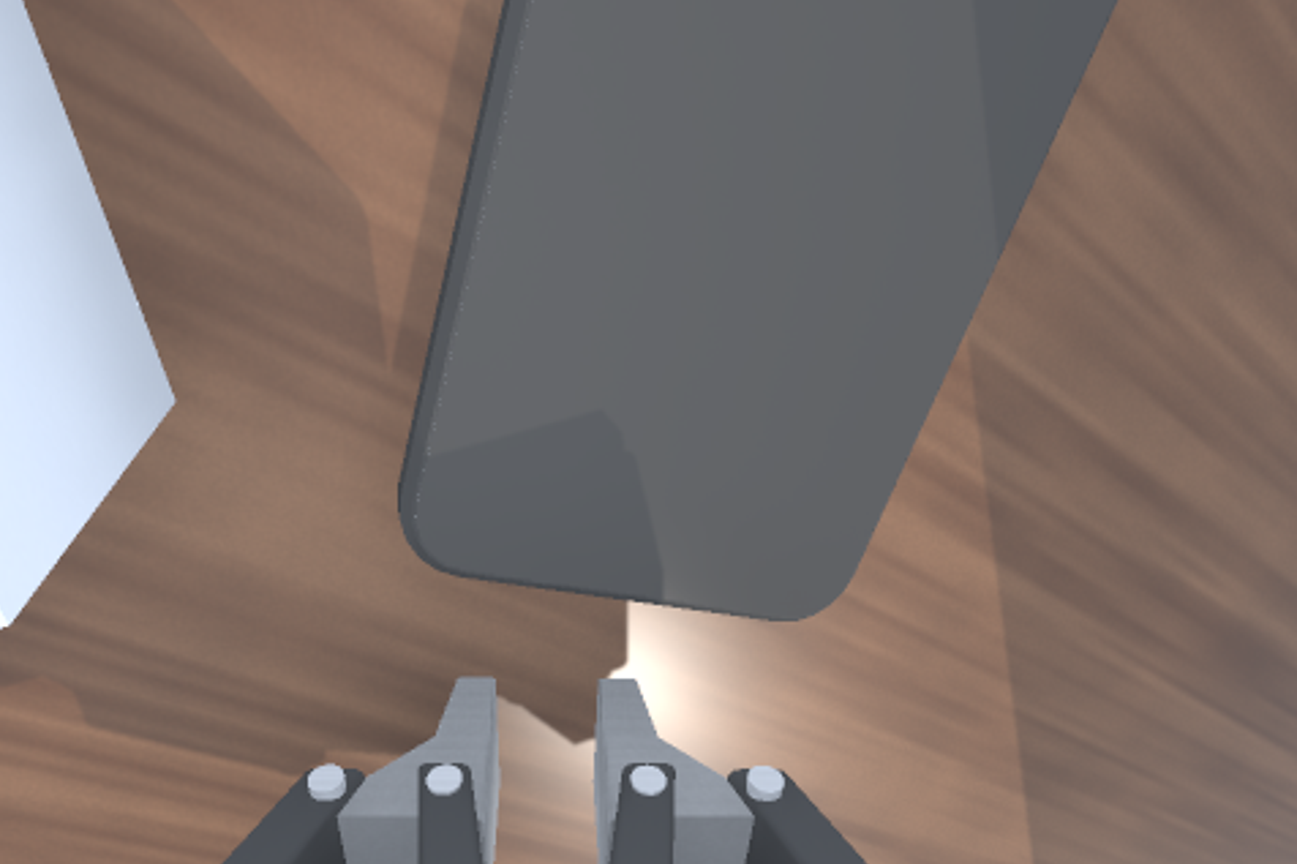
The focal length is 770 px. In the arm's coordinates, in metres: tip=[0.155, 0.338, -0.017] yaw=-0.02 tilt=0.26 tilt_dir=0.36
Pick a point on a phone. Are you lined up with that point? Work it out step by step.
Phone: pixel (758, 159)
Spot straight below the gripper: (540, 715)
Gap right in the image ≈ 0.024 m
Gap up in the image ≈ 0.085 m
Image right, in the arm's axes = (cos(yaw), sin(yaw)) = (cos(-0.02), sin(-0.02)) = (1.000, -0.020)
Image up, in the arm's axes = (-sin(yaw), cos(yaw)) = (0.020, 1.000)
Move = gap right × image right + gap up × image up = 0.024 × (1.000, -0.020) + 0.085 × (0.020, 1.000) = (0.026, 0.085) m
New position = tip + move = (0.155, 0.338) + (0.026, 0.085) = (0.181, 0.423) m
Length of the move = √(0.026² + 0.085²) = 0.089 m
Lined up (within 0.02 m)? 0.089 ≥ 0.02, so no
